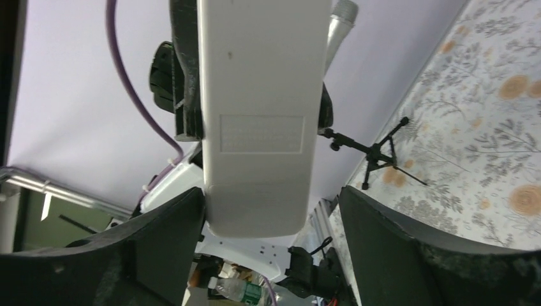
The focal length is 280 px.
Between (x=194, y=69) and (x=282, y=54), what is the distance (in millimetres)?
55

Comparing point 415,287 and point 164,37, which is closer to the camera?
point 415,287

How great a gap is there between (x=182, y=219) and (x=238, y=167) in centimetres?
3.4

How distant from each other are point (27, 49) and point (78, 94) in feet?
0.493

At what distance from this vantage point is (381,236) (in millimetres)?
90

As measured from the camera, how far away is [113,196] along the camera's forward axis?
2.902 feet

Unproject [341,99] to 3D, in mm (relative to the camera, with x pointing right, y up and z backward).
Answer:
(190, 158, -764)

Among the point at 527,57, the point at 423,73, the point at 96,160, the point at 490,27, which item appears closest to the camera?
the point at 527,57

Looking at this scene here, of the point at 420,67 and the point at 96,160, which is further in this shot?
the point at 96,160

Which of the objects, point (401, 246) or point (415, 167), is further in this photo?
point (415, 167)

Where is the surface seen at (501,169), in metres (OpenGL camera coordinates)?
(0.317, -0.018, -0.380)

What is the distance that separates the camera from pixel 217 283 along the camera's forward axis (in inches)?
34.51

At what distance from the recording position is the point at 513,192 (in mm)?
353

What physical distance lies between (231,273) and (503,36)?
0.913 meters

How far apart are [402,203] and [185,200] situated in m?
0.518

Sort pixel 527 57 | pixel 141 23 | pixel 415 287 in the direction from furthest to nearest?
pixel 141 23, pixel 527 57, pixel 415 287

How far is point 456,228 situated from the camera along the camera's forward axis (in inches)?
16.06

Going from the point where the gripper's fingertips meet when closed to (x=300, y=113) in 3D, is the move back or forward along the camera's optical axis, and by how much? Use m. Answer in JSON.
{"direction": "back", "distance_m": 0.027}

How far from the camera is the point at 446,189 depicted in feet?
1.484

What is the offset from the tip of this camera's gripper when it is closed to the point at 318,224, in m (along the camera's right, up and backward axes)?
(0.139, -0.190, -0.689)

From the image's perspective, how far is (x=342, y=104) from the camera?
0.770m

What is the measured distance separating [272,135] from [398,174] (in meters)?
0.532

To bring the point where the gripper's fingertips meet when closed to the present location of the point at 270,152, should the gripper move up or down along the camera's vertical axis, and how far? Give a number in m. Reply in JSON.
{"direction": "up", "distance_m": 0.020}

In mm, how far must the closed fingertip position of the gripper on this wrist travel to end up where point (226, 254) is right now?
409

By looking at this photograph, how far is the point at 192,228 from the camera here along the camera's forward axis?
4.87 inches

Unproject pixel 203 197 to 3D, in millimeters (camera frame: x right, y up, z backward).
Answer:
(-35, -21, -139)

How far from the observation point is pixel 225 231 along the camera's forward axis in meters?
0.144
